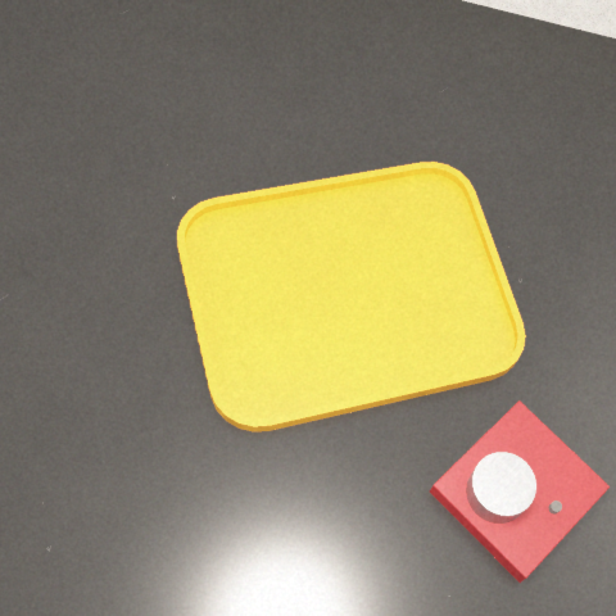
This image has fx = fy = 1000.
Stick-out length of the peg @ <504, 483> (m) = 0.022
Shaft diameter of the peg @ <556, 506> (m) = 0.007
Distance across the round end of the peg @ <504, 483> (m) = 0.041
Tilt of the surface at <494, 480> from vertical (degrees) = 90
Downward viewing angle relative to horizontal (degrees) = 65
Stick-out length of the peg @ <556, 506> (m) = 0.007
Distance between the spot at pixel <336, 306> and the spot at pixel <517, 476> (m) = 0.178
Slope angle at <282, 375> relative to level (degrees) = 0
